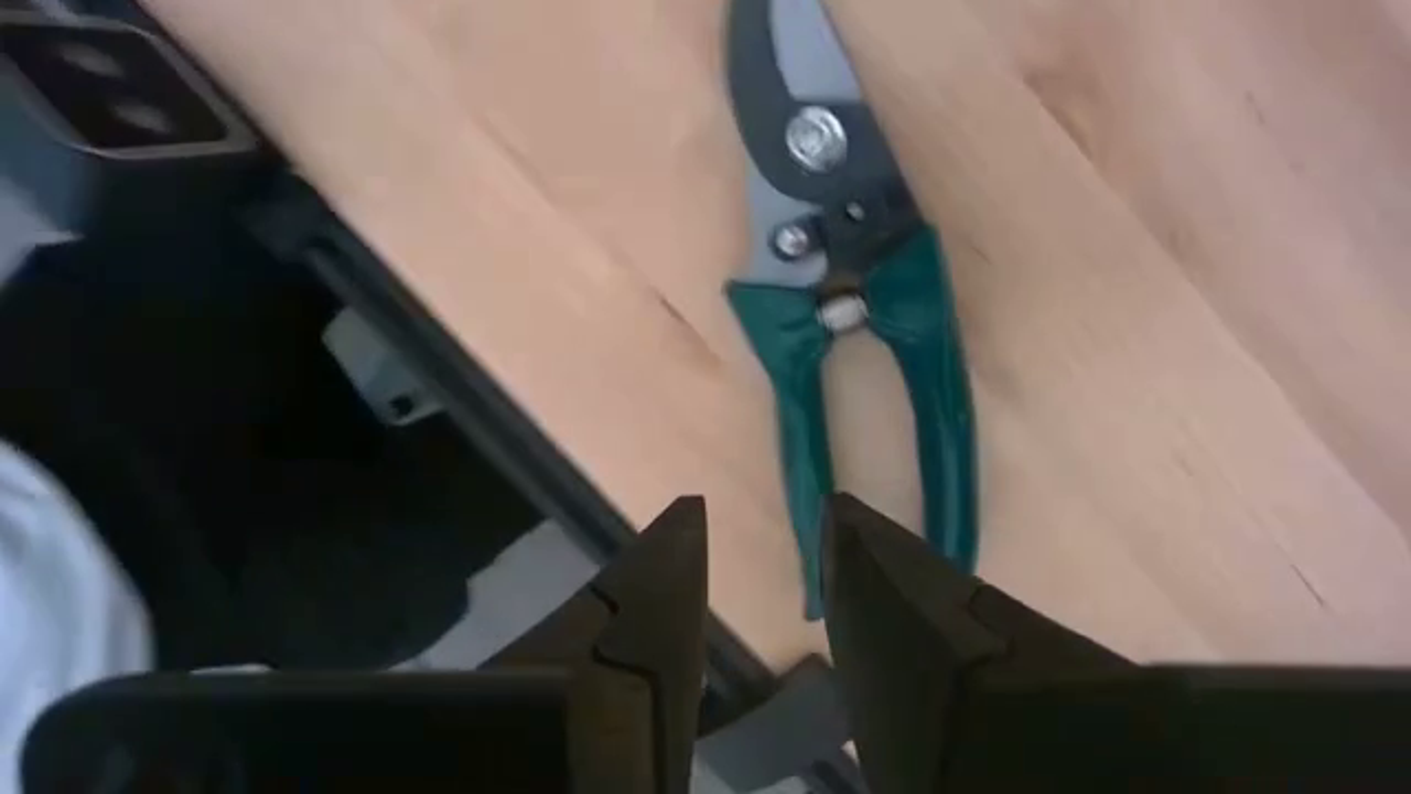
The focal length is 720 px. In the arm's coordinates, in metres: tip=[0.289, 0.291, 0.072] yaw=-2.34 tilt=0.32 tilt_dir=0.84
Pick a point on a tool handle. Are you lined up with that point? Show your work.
Tool handle: at (913, 323)
Spot straight below the gripper: (842, 362)
Offset right in the image: about 0.016 m
Offset up in the image: about 0.013 m
Image right, in the arm's axes = (cos(yaw), sin(yaw)) = (cos(-2.34), sin(-2.34)) = (-0.696, -0.718)
Image up, in the arm's axes = (-sin(yaw), cos(yaw)) = (0.718, -0.696)
Move = offset right * image right + offset up * image up = 0.016 * (-0.696, -0.718) + 0.013 * (0.718, -0.696) = (-0.002, -0.021) m
Goal = tip + move = (0.289, 0.291) + (-0.002, -0.021) = (0.287, 0.270) m
Length of the move = sqrt((-0.002)^2 + (-0.021)^2) = 0.021 m
Lined up (within 0.02 m)? 0.021 >= 0.02, so no
